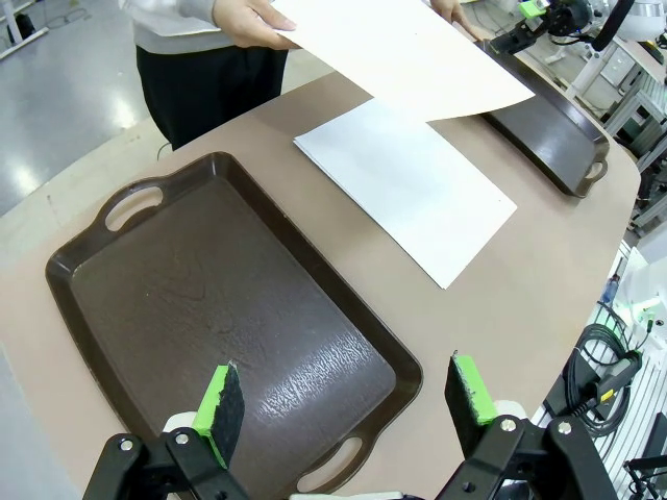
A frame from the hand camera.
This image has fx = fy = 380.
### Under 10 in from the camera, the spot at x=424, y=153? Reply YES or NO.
NO

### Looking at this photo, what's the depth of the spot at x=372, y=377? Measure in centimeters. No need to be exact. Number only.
40

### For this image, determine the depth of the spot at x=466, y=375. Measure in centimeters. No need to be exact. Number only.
12

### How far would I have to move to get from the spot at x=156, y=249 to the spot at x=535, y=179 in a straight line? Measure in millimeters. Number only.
608

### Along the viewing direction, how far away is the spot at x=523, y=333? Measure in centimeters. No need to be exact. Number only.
46

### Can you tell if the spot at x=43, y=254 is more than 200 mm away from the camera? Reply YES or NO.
YES

